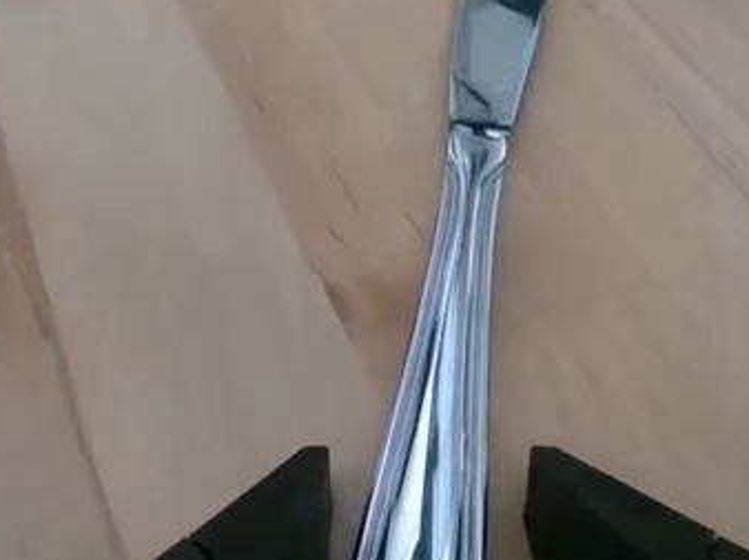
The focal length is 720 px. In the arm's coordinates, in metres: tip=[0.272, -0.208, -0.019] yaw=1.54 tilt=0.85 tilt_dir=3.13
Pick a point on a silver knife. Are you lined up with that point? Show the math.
Silver knife: at (442, 419)
Spot straight below the gripper: (433, 486)
Offset right in the image ≈ 0.002 m
Offset up in the image ≈ 0.008 m
Image right, in the arm's axes = (cos(yaw), sin(yaw)) = (cos(1.54), sin(1.54)) = (0.031, 1.000)
Image up, in the arm's axes = (-sin(yaw), cos(yaw)) = (-1.000, 0.031)
Move = offset right * image right + offset up * image up = 0.002 * (0.031, 1.000) + 0.008 * (-1.000, 0.031) = (-0.008, 0.002) m
New position = tip + move = (0.272, -0.208) + (-0.008, 0.002) = (0.264, -0.206) m
Length of the move = sqrt((-0.008)^2 + 0.002^2) = 0.008 m
Lined up (within 0.02 m)? 0.008 < 0.02, so yes
